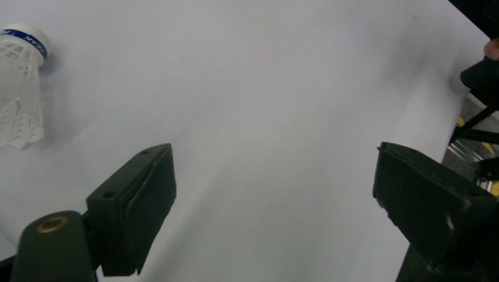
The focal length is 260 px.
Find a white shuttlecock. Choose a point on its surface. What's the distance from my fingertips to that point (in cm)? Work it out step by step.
Where the fingertips would meet: at (271, 158), depth ≈ 11.4 cm
White shuttlecock: at (19, 86), depth ≈ 15.6 cm
Ahead = object depth − fingertip depth = 15.6 − 11.4 = 4.2 cm
Right of the fingertips ≈ -15.1 cm
Down from the fingertips ≈ -4.1 cm
Distance = √(ahead² + right² + down²) = √(4.2² + (-15.1)² + (-4.1)²) = 16.2 cm
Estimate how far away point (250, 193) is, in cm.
20.1
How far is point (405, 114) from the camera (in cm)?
27.3
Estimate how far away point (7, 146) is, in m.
0.165
